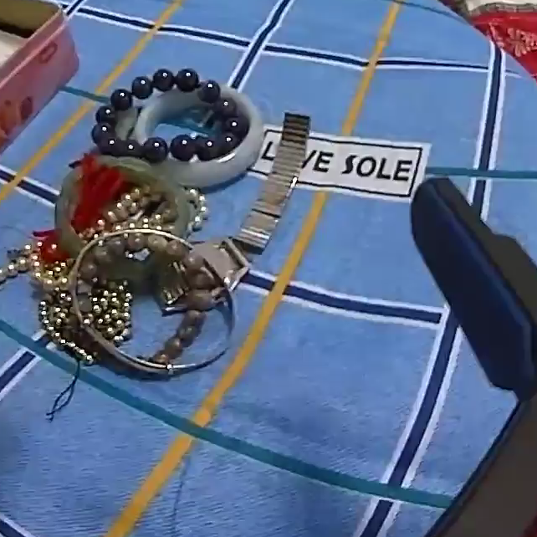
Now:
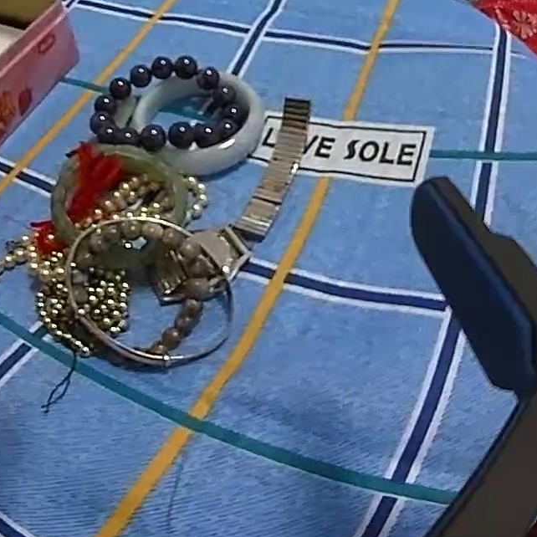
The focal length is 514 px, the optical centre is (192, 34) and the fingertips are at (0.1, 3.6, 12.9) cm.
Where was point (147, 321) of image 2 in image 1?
[150, 331]
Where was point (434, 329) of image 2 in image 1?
[427, 340]
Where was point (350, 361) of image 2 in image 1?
[345, 371]
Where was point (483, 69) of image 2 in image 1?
[477, 87]
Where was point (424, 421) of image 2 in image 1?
[419, 429]
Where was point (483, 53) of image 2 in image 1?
[478, 71]
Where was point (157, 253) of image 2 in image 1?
[160, 264]
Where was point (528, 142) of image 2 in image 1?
[520, 161]
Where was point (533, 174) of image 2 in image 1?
[524, 192]
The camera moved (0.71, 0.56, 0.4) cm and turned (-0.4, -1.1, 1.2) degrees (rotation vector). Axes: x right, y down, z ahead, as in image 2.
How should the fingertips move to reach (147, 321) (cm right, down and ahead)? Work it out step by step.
Same point in image 1: (150, 331)
Lens distortion: too large to triangulate
Depth ≈ 19.3 cm
Right of the camera ≈ -1.9 cm
Down from the camera ≈ 12.2 cm
Offset = (right, down, depth) - fingertips = (-1.9, 12.2, 19.3) - (0.1, 3.6, 12.9) = (-2.0, 8.6, 6.4) cm
If I closed now, would that point be between the fingertips? no
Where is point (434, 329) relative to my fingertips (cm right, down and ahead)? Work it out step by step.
Same point in image 1: (427, 340)
Lens distortion: too large to triangulate
Depth ≈ 15.8 cm
Right of the camera ≈ 9.3 cm
Down from the camera ≈ 11.4 cm
Offset = (right, down, depth) - fingertips = (9.3, 11.4, 15.8) - (0.1, 3.6, 12.9) = (9.2, 7.8, 2.9) cm
If I closed now, would that point be between the fingertips? no
